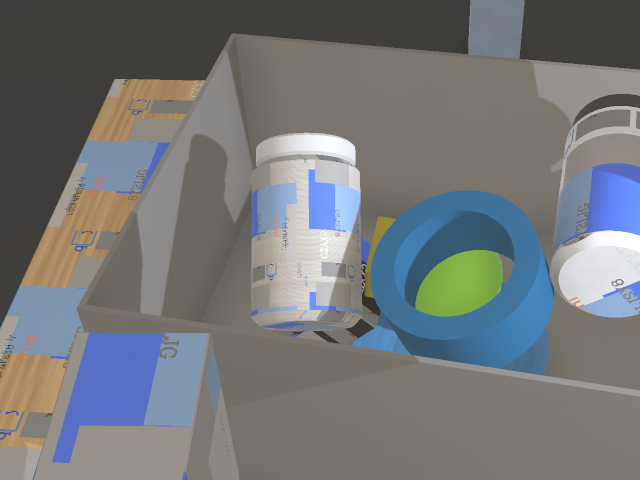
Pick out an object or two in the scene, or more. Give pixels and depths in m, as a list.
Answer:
- jar (306, 234): 0.659 m

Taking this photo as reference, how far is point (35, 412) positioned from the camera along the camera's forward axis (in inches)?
29.86

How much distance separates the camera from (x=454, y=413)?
577 mm

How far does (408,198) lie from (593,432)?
0.35 m

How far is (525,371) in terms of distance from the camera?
735 mm

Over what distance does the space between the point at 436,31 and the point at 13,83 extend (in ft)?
3.70

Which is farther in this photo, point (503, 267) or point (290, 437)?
point (503, 267)

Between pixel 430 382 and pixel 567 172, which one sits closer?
pixel 430 382

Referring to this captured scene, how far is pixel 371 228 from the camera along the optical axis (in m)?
0.88

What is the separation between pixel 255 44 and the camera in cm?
80.1

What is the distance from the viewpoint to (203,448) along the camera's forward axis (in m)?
0.41

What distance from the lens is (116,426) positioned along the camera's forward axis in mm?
395

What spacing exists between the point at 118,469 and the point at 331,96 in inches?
19.26

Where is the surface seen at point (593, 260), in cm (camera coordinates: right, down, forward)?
(16.4, 1.2, 60.7)

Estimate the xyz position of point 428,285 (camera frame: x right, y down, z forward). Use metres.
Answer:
(0.078, 0.033, 0.732)

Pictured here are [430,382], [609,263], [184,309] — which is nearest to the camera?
[430,382]

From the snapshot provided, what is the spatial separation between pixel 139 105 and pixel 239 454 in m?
0.48

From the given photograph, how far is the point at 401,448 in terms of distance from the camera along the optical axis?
0.61 meters
